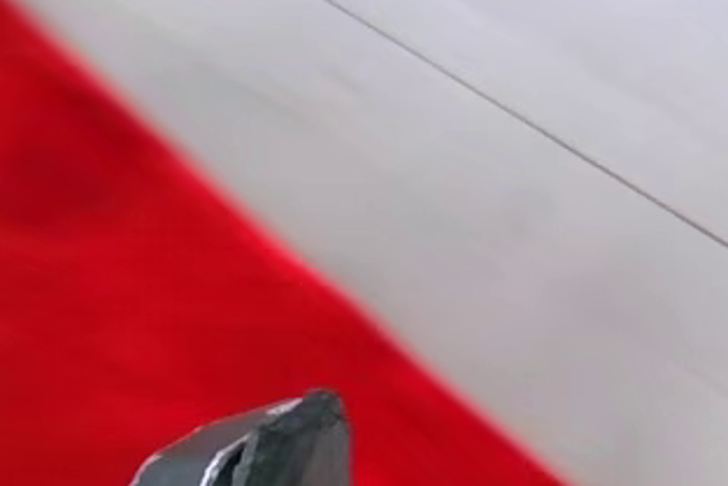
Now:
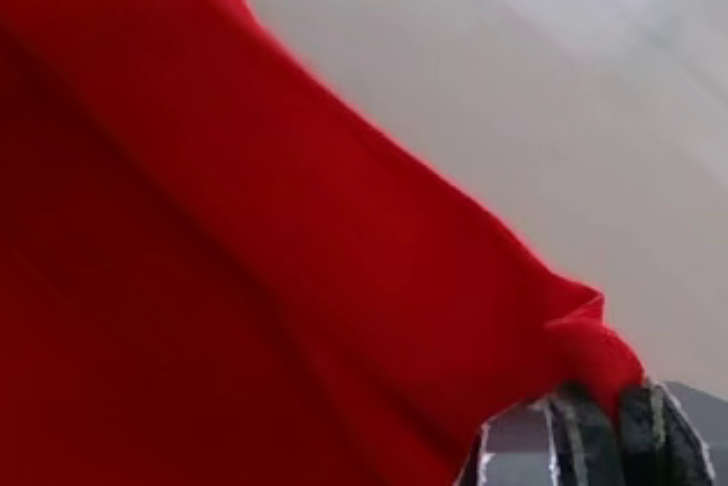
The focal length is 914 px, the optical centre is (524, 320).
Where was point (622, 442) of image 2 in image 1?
on the gripper
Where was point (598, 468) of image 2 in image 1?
on the gripper
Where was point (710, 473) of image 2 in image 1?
on the gripper
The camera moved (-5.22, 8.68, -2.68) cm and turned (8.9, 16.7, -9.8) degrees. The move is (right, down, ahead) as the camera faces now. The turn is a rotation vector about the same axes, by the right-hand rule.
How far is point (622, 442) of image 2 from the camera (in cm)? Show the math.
Same point in image 1: it moves with the camera, so can't triangulate
Depth ~ 8.4 cm
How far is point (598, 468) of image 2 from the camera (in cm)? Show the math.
Same point in image 1: it moves with the camera, so can't triangulate
Depth ~ 7.8 cm
